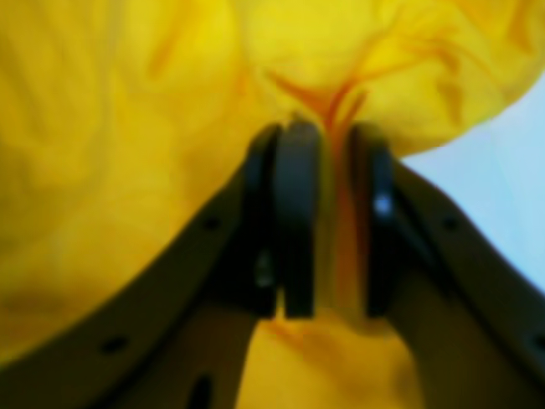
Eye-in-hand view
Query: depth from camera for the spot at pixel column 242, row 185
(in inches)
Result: 3.8
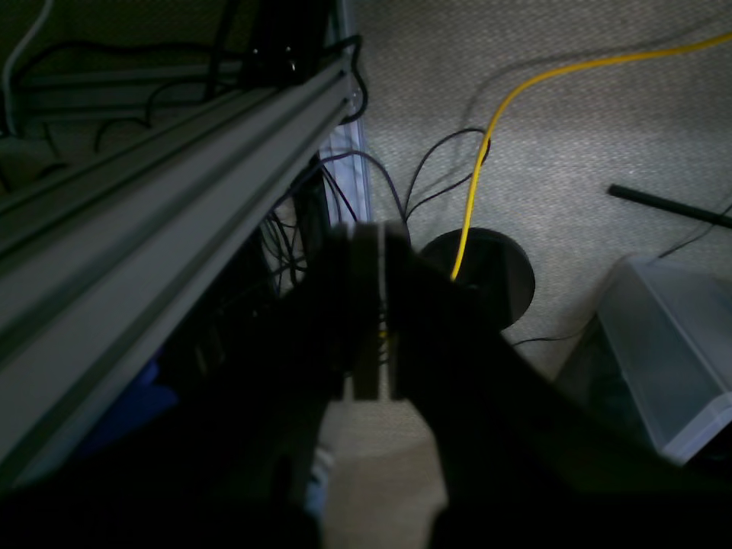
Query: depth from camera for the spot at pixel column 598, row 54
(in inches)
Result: 21.6
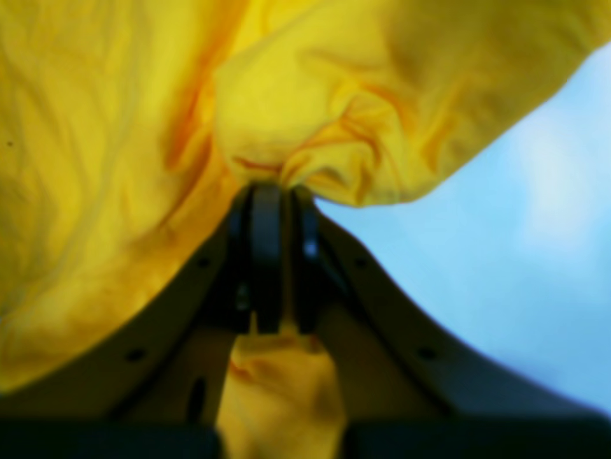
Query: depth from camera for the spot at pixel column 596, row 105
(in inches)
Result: 4.5
